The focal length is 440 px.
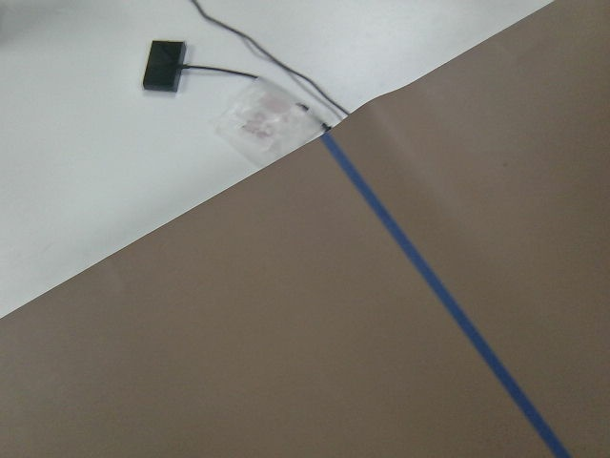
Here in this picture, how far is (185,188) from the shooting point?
437 mm

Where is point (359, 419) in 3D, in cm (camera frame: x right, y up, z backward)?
(4.2, -14.5, -34.0)

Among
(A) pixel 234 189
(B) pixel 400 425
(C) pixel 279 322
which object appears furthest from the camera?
(A) pixel 234 189

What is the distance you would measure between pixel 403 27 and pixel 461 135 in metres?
0.177

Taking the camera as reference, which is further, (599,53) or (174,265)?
(599,53)

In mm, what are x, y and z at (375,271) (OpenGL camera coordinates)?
(60, -34, -376)

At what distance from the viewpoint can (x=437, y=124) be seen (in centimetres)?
41.7

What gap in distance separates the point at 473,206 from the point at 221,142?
0.839 ft

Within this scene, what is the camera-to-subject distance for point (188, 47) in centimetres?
52.1

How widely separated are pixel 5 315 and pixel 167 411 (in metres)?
0.189

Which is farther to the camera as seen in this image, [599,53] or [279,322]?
[599,53]

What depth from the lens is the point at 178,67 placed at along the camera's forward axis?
0.502 m

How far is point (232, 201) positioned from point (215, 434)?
0.636 feet

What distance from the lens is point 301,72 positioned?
1.625ft

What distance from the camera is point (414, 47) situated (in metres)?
0.493

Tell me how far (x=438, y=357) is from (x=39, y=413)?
1.059 feet

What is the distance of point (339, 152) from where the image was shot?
41.5 centimetres

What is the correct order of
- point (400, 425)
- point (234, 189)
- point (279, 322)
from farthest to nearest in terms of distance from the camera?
point (234, 189), point (279, 322), point (400, 425)

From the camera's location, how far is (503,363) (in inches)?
13.63

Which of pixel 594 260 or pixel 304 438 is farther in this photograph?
pixel 594 260

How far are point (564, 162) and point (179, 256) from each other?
353 millimetres

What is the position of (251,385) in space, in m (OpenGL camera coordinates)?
(-0.043, -0.123, -0.352)

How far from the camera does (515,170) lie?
0.397 m
